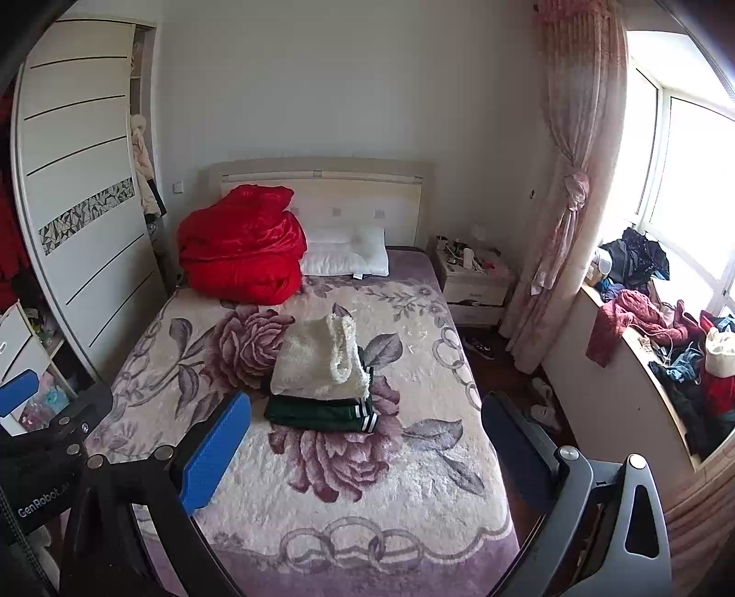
(1) Checking: how far is the floral blanket seen at (368, 496) from my camera right now? (in cm) No need to be exact. Tell me briefly.
Solution: Looks like 67 centimeters.
(2) Check which of the surface at (183, 370) and the surface at (131, 236) is farther from the camera. Tell me briefly.
Solution: The surface at (131, 236).
(3) Could you figure out which of the surface at (281, 504) and the surface at (589, 287) is farther away? Tell me briefly.
Solution: Looks like the surface at (589, 287).
(4) Tell me the distance from the viewpoint to the surface at (172, 342). (in cm) No need to be exact. Tell me briefly.
Solution: Close to 105 centimeters.
(5) What depth does the camera see the surface at (363, 310) at? (in cm) No need to be exact. Tell me briefly.
Solution: Roughly 137 centimeters.
(6) how far away is the surface at (348, 233) from the camera in this shot
(in cm) No need to be exact. Tell me briefly.
Solution: It's roughly 165 centimeters from the lens.
(7) Based on this photo, what's the distance between the surface at (183, 370) and the surface at (363, 310)? (in cm) No need to be exact. Tell me briefly.
Solution: I'd say 88 centimeters.
